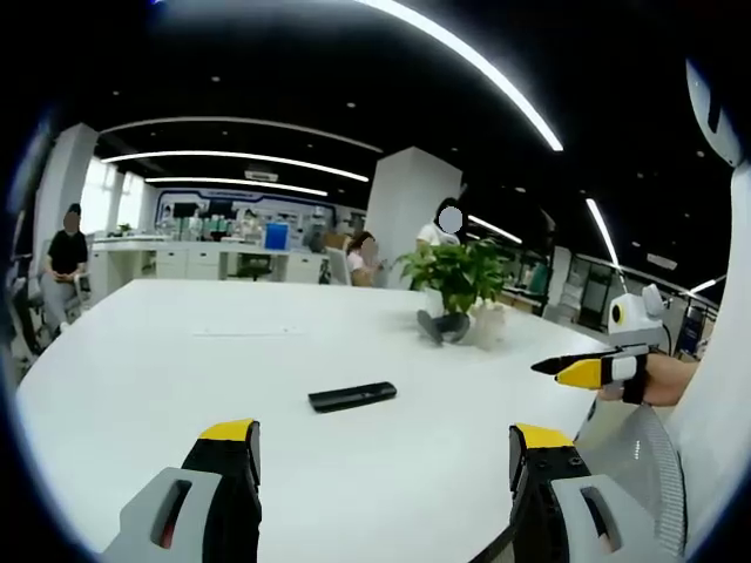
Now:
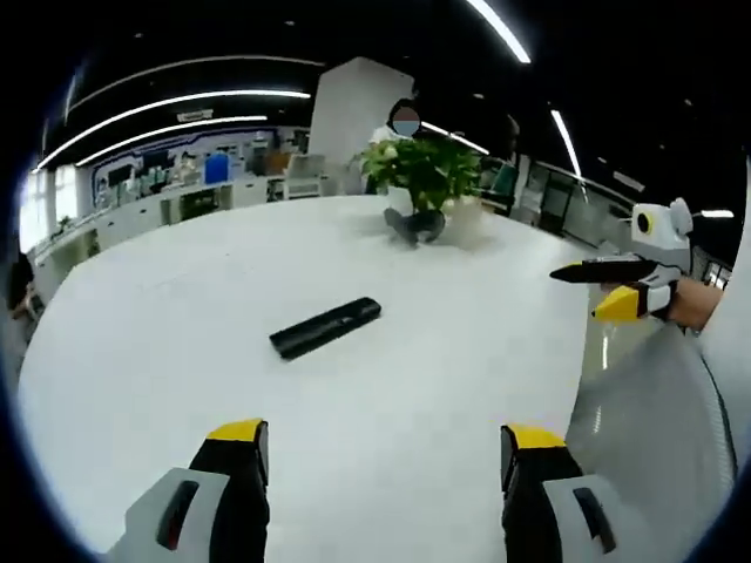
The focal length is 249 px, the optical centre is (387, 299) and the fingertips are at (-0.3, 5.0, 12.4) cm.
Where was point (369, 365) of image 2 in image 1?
[378, 430]
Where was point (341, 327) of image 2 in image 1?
[363, 400]
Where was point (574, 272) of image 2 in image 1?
[552, 367]
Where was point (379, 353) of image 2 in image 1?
[388, 423]
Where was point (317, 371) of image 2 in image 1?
[339, 429]
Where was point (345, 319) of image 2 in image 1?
[367, 394]
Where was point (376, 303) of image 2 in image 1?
[393, 387]
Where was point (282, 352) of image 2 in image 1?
[315, 407]
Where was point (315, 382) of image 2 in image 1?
[335, 437]
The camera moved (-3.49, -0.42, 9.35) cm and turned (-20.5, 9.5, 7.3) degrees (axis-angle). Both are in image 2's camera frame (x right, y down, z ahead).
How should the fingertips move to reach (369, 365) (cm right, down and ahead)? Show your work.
In image 1: (378, 430)
Lens distortion: too large to triangulate
Estimated depth ≈ 26.3 cm
Right of the camera ≈ -2.0 cm
Down from the camera ≈ 7.1 cm
Offset = (right, down, depth) - fingertips = (-2.0, 7.1, 26.3) - (-0.3, 5.0, 12.4) = (-1.7, 2.1, 13.9) cm
Between the fingers? no
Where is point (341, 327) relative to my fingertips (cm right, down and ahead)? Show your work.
In image 1: (363, 400)
Lens distortion: too large to triangulate
Estimated depth ≈ 29.7 cm
Right of the camera = (x - centre x) · depth / focal length = (341 - 387) · 29.7 / 249 = -5.5 cm
Down from the camera = (y - centre y) · depth / focal length = (327 - 299) · 29.7 / 249 = 3.3 cm
Offset = (right, down, depth) - fingertips = (-5.5, 3.3, 29.7) - (-0.3, 5.0, 12.4) = (-5.2, -1.7, 17.3) cm
Between the fingers? no
